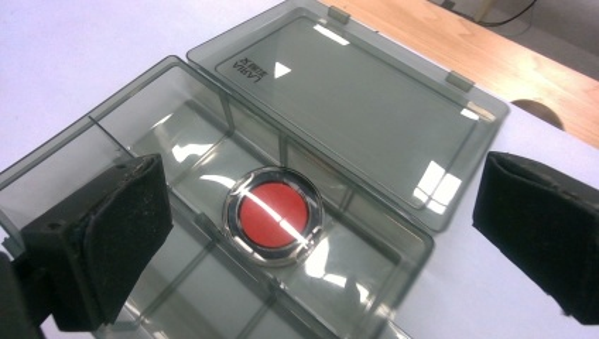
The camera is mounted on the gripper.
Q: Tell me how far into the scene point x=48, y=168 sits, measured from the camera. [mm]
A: 207
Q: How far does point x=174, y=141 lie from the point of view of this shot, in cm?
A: 21.9
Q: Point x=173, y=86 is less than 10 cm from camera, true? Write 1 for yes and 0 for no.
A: 0
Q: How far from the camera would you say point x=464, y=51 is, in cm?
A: 29.6
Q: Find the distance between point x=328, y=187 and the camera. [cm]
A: 18.8
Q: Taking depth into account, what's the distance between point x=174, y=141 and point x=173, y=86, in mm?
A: 51
